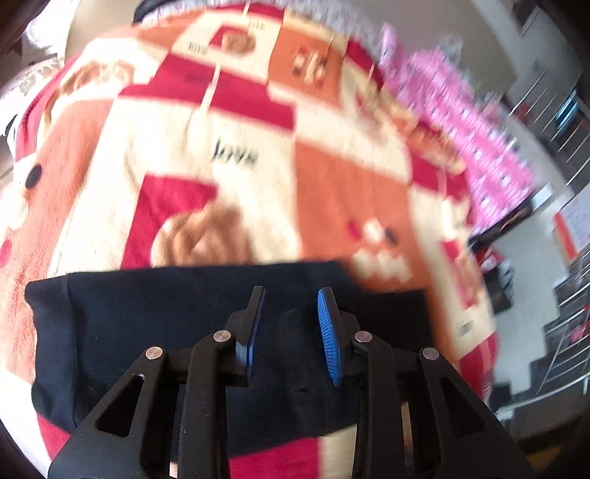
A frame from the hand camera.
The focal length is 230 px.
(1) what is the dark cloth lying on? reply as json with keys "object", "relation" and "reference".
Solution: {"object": "dark cloth", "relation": "on", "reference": "patterned blanket"}
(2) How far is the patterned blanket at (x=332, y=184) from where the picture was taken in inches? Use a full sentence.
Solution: From where the picture was taken, the patterned blanket at (x=332, y=184) is about 12.0 inches away.
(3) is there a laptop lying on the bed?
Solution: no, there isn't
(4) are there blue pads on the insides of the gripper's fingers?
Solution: yes, there are
